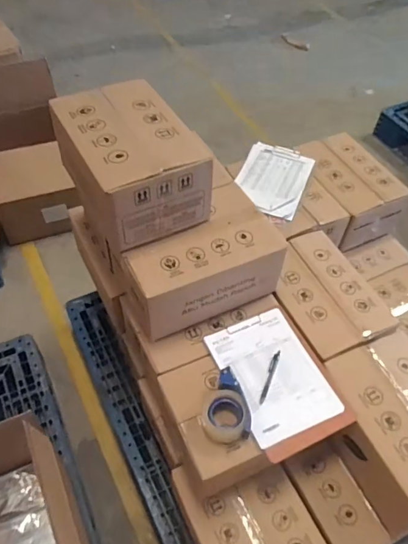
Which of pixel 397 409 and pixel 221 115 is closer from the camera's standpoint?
pixel 397 409

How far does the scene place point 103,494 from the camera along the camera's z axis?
1346mm

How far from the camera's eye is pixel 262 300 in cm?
117.8

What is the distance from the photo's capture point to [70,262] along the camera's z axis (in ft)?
6.275

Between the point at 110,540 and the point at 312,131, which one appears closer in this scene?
the point at 110,540

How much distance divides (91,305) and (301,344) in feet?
2.532

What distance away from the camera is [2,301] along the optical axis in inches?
69.23

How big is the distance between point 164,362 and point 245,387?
203 mm

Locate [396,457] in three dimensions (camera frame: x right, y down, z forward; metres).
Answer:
(0.404, 0.390, 0.941)

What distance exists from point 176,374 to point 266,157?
2.666 feet

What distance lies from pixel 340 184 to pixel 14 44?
1.819m

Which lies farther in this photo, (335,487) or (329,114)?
(329,114)

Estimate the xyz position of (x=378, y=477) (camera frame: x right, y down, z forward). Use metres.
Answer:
(0.404, 0.477, 1.035)

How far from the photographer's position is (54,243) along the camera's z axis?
186.3 centimetres

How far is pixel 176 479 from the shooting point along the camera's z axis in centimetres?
107.6

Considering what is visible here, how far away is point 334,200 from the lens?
141.6cm

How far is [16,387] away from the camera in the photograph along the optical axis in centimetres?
137.2

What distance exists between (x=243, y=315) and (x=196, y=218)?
10.75 inches

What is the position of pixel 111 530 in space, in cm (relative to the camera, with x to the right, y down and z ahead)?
(-26.6, 74.6, 129.3)

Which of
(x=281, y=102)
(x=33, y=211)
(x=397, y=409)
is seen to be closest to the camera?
(x=397, y=409)

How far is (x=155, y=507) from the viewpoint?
3.880ft

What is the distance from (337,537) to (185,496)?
1.163 feet

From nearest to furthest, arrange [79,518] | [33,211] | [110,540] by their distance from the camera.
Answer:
[79,518]
[110,540]
[33,211]
